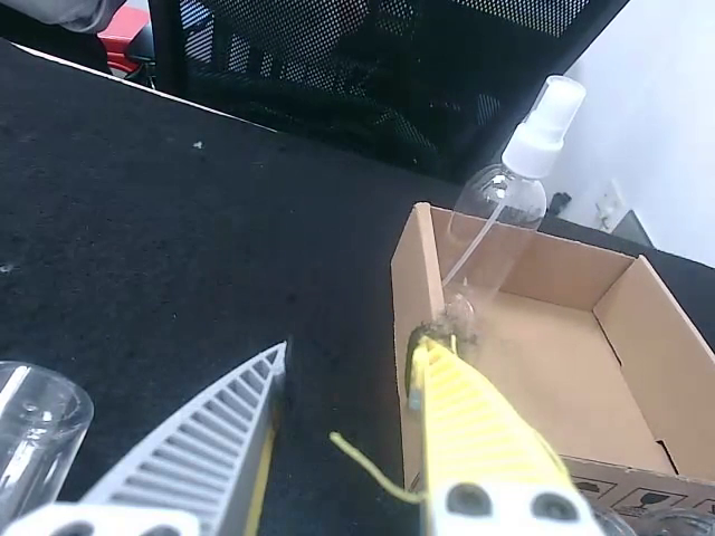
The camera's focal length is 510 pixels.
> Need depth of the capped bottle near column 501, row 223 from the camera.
~254 mm
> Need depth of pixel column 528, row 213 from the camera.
~251 mm
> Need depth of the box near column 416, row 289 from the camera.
~261 mm
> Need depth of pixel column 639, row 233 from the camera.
~1273 mm
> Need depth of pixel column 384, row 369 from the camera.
~275 mm
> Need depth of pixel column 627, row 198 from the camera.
~1382 mm
